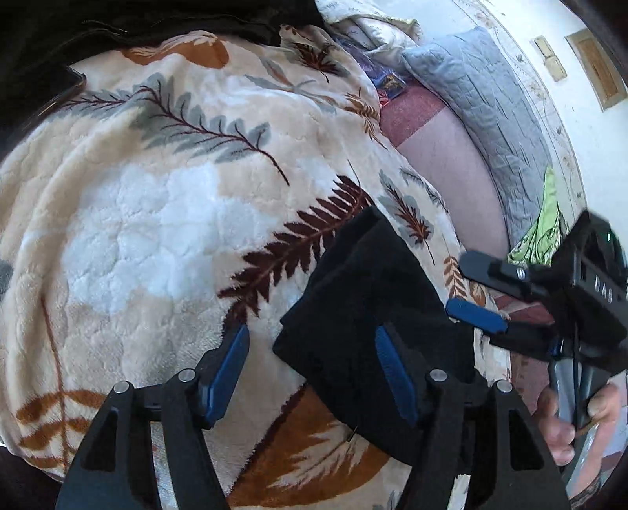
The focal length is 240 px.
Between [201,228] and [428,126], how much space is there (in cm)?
56.3

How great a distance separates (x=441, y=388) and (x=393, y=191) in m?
0.318

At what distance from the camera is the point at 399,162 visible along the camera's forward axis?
16.82 inches

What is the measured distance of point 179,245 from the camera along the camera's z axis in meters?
0.109

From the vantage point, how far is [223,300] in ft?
0.386

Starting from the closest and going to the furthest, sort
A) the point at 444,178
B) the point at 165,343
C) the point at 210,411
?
1. the point at 210,411
2. the point at 165,343
3. the point at 444,178

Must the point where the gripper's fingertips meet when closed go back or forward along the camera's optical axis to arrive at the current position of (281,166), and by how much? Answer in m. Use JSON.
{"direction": "forward", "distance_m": 0.041}

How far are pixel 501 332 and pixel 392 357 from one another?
14.4cm

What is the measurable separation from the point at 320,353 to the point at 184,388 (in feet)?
0.282

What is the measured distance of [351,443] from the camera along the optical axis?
0.439ft

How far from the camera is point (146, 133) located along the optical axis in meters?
0.111

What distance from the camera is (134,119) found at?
0.334ft

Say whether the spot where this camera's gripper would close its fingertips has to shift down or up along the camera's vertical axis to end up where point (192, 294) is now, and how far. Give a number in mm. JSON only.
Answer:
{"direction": "up", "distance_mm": 20}

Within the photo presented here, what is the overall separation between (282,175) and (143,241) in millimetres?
110

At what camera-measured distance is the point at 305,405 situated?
0.415ft

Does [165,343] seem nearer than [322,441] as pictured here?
Yes

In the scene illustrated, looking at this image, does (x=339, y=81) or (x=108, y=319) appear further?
(x=339, y=81)

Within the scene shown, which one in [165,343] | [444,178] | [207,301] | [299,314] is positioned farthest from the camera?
[444,178]

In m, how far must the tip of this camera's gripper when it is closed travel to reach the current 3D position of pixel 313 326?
0.006

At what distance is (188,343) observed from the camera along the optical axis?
9.8 centimetres

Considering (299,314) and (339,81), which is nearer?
(299,314)

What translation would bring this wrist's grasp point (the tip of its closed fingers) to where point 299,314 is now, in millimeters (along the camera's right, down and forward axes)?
(-7, -6, 3)

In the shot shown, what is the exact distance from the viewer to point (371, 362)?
6.02 inches

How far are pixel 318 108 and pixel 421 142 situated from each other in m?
0.389

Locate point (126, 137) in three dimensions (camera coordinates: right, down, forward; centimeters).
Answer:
(-11.3, -7.7, 9.9)

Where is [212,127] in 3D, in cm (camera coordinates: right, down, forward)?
(-7.5, -10.2, 14.9)

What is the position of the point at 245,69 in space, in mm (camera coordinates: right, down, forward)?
(-77, -222, 202)
